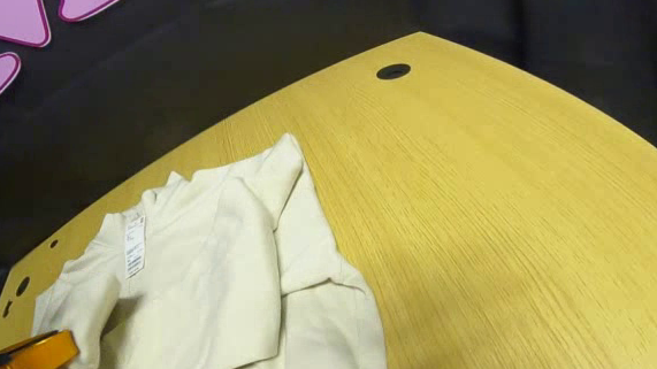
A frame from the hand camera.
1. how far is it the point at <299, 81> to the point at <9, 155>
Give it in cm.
55.7 centimetres
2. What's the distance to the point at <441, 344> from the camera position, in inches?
8.8 inches
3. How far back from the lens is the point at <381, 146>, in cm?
43.3 centimetres
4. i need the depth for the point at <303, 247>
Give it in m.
0.330 metres
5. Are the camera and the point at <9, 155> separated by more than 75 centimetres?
No
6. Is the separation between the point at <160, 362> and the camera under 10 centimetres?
No
